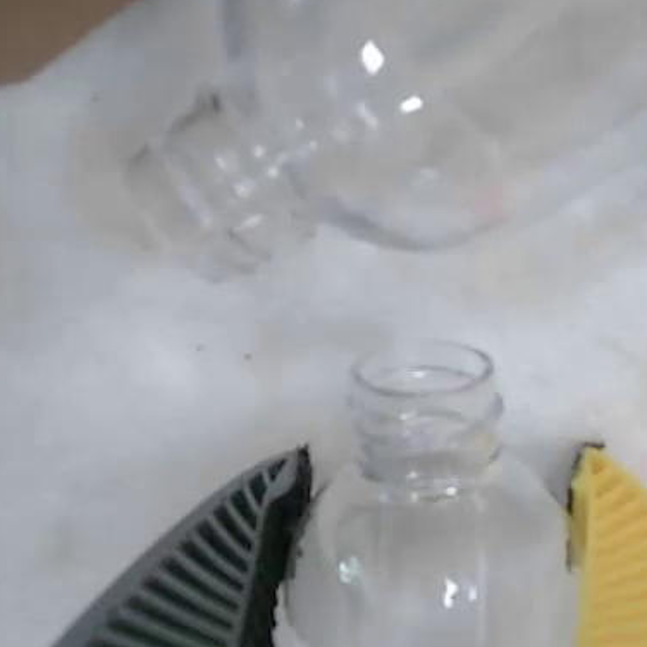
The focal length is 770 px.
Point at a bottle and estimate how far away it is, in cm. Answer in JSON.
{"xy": [432, 587], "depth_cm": 10.4}
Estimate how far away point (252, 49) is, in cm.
10.7
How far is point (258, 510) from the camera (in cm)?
10.9
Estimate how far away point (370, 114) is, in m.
0.109
